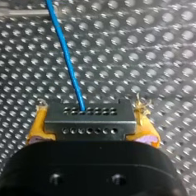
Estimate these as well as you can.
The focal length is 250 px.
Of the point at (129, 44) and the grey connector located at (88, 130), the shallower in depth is the grey connector located at (88, 130).
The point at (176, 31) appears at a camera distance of 11.0 inches.
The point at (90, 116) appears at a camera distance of 4.8 inches.
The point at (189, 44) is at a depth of 11.0 inches.
